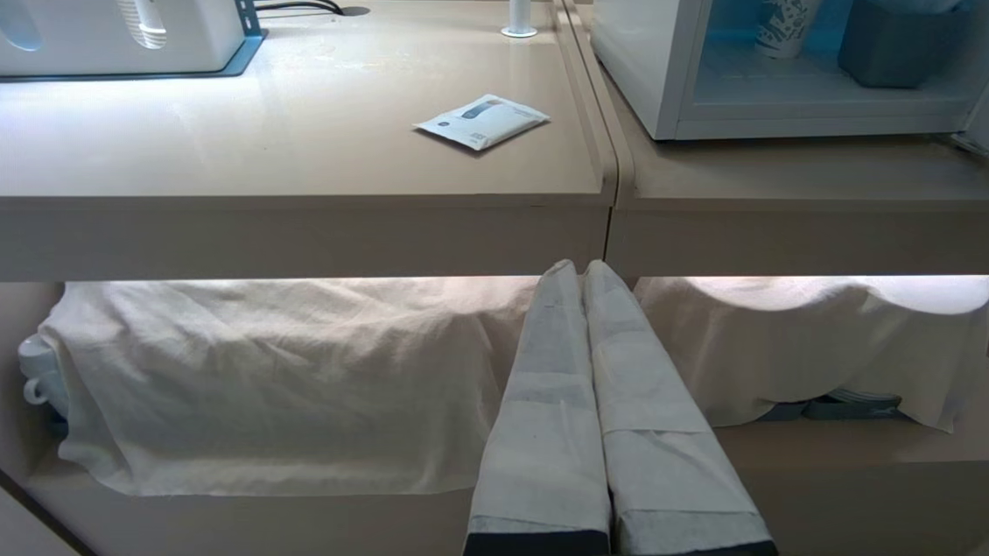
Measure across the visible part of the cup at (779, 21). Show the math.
True size: about 5.7 cm
Edge pixels: (759, 19), (810, 25)
Apparent size = sqrt((810 - 759)^2 + (25 - 19)^2) = 51 px
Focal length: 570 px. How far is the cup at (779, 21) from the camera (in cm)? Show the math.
Distance from the camera = focal length * true size / apparent size = 570 * 5.7 / 51 = 63.7 cm
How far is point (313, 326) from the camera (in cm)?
84.3
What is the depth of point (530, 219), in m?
0.556
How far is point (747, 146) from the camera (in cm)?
61.8
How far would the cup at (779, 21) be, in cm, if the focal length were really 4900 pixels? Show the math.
Distance from the camera = focal length * true size / apparent size = 4900 * 5.7 / 51 = 547.6 cm
